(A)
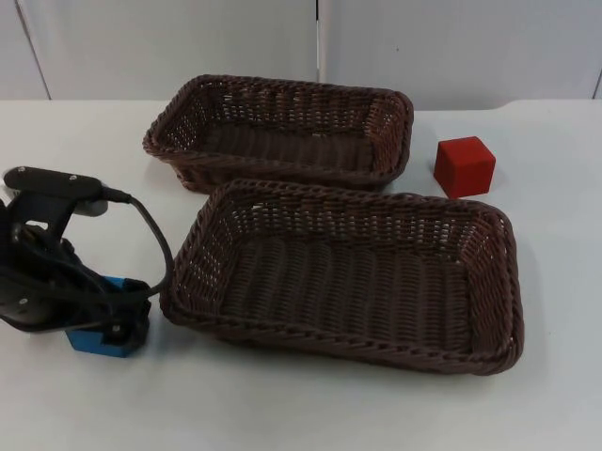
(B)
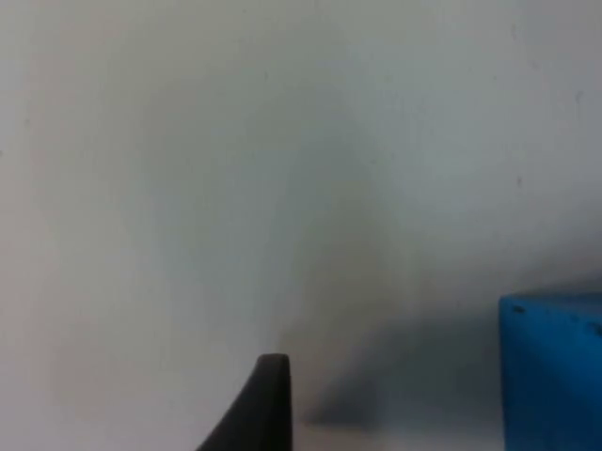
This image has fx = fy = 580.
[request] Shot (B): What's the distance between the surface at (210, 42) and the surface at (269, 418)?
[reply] Approximately 8.5 centimetres.
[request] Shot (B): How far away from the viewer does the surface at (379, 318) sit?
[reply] Approximately 12.6 centimetres.
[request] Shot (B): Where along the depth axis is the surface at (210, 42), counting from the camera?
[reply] Approximately 13.2 centimetres.
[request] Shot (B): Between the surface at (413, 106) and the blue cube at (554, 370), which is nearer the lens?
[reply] The blue cube at (554, 370).
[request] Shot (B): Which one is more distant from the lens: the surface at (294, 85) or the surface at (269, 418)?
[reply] The surface at (294, 85).
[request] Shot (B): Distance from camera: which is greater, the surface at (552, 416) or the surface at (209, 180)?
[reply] The surface at (209, 180).
